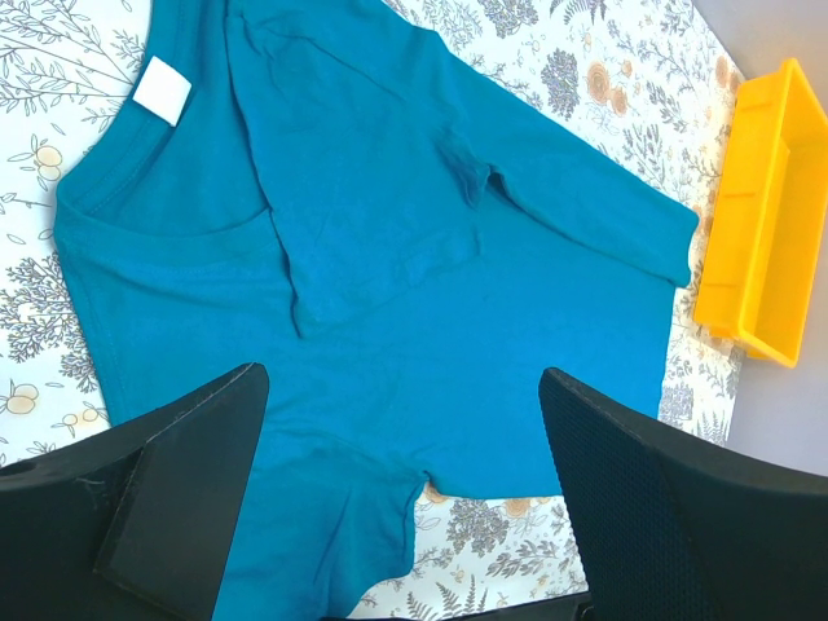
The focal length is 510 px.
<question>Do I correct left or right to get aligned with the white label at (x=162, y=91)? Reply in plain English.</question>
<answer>The side of the gripper that the white label at (x=162, y=91) is on is the left.</answer>
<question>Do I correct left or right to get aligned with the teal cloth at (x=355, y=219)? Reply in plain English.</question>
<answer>The side of the gripper that the teal cloth at (x=355, y=219) is on is the left.</answer>
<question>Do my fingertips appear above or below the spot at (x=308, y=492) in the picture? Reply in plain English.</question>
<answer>The fingertips appear above the spot at (x=308, y=492) in the picture.</answer>
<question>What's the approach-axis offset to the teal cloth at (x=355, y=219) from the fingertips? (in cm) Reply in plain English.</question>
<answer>Moving straight along its axis, the tool tip reaches the level of the teal cloth at (x=355, y=219) after 18.6 cm.</answer>
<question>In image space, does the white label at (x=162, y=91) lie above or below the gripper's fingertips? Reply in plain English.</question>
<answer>The white label at (x=162, y=91) appears above the gripper's fingertips in the photo.</answer>
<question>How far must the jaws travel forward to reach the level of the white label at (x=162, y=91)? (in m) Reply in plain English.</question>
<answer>In the gripper's forward direction, the gap from the tips to the white label at (x=162, y=91) measures 0.175 m.</answer>
